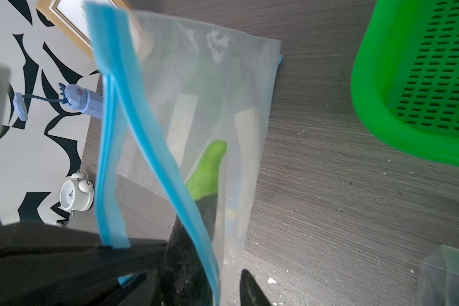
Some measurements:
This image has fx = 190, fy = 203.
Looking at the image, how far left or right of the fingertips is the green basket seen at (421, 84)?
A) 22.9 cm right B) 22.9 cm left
A) 22.9 cm right
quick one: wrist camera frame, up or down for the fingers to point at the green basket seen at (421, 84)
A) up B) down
A) up
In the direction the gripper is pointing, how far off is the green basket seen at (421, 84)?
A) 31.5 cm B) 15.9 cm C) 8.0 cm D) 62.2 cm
B) 15.9 cm
